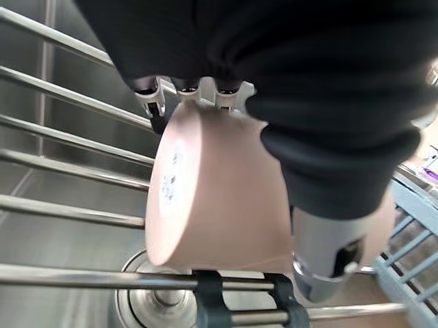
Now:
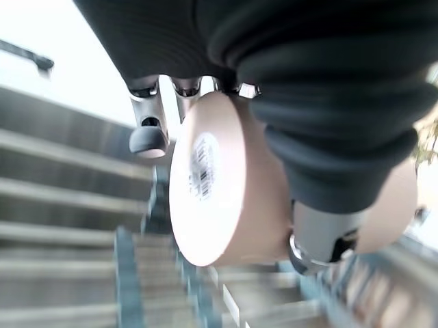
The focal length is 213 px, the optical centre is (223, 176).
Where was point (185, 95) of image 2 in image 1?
on the gripper
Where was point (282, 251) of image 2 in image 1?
on the gripper
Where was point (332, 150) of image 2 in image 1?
on the gripper
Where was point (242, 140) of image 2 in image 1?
moved
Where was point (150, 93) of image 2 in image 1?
on the gripper
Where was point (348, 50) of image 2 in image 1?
on the gripper
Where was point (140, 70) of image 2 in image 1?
on the gripper
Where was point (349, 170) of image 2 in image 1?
on the gripper
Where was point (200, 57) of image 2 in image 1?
on the gripper
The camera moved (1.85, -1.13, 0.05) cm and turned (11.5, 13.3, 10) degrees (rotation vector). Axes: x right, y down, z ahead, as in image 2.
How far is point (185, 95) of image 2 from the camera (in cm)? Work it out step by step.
Match in image 1: it moves with the camera, so can't triangulate
Depth ≈ 13.0 cm
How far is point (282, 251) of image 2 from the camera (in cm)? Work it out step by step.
Match in image 1: it moves with the camera, so can't triangulate
Depth ≈ 10.1 cm
